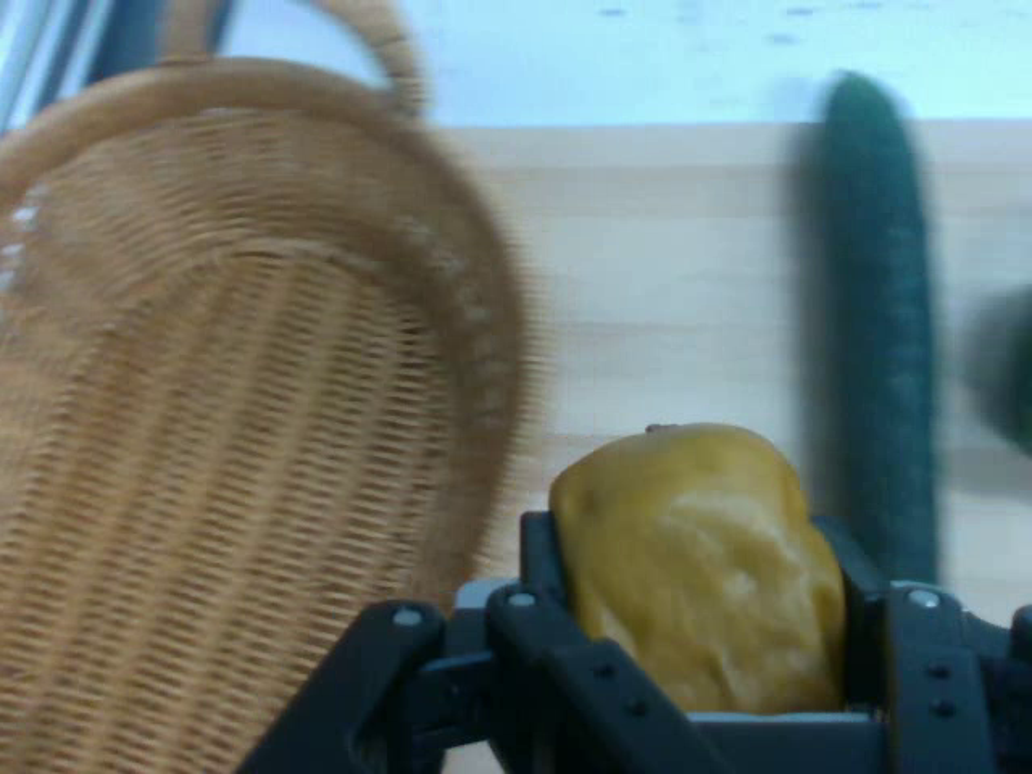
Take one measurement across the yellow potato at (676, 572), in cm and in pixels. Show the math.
Real size ≈ 4.2 cm
Endpoints: (569, 579), (839, 563)
Size in pixels = sqrt((839 - 569)^2 + (579 - 563)^2) = 270 px
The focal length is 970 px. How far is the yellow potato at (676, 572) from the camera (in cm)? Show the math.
Distance = focal length * real size / size in pixels = 970 * 4.2 / 270 = 15.1 cm
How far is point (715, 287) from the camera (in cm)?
39.3
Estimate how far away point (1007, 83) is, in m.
0.400
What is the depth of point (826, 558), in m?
0.153
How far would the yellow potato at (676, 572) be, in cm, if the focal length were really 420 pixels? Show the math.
Distance = focal length * real size / size in pixels = 420 * 4.2 / 270 = 6.5 cm
